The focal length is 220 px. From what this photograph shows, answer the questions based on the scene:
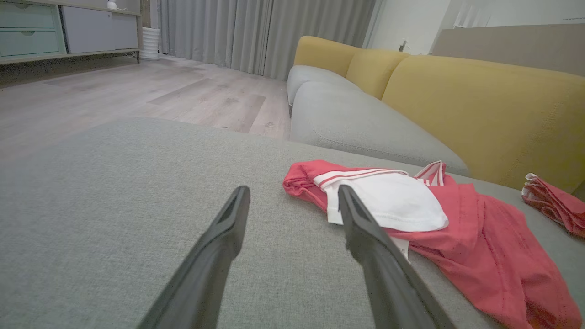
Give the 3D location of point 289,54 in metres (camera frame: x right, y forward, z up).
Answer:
(-0.046, 3.364, 1.832)

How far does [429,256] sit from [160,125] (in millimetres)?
455

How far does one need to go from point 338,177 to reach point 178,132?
0.956 feet

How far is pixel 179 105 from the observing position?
5.144 feet

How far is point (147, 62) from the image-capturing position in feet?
8.477

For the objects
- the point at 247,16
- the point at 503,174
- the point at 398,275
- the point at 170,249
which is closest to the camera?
the point at 398,275

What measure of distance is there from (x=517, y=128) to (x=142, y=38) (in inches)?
126.98

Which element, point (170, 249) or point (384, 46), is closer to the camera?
point (170, 249)

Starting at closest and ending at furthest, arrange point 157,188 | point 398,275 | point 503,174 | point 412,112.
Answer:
point 398,275
point 157,188
point 503,174
point 412,112

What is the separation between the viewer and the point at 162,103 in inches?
60.04

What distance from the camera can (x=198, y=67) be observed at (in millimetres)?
2951

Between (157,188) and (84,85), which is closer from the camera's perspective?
(157,188)

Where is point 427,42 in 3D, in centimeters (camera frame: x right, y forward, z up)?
(105.7, 171.2, 104.0)

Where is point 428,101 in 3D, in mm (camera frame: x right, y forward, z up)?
(665, 1083, 360)

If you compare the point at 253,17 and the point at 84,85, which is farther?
the point at 253,17

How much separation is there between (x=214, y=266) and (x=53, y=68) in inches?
104.86

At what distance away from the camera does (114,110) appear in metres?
1.278

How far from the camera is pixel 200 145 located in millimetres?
359

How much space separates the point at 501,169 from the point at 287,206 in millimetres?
784

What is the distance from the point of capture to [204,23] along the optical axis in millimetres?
3152

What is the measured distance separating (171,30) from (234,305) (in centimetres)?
412.8

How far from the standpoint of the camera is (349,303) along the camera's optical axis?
0.185 meters

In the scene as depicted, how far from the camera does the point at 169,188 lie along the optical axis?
254 mm
